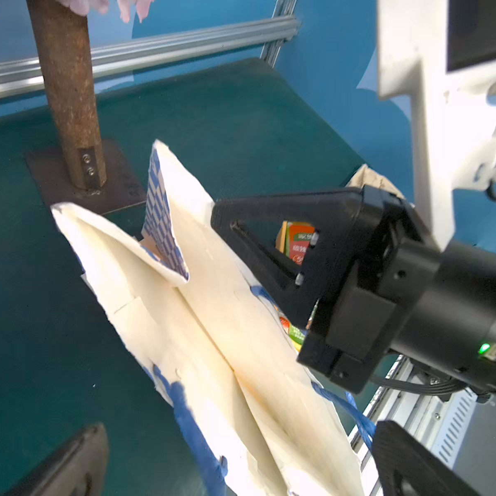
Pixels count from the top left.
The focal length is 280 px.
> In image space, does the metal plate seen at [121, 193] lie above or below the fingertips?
The metal plate seen at [121, 193] appears above the fingertips in the picture.
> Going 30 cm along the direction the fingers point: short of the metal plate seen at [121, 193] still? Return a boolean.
true
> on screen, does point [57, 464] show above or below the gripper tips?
Point [57, 464] appears below the gripper tips in the image.
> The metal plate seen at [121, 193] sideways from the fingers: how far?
Best guess: 19.0 cm left.
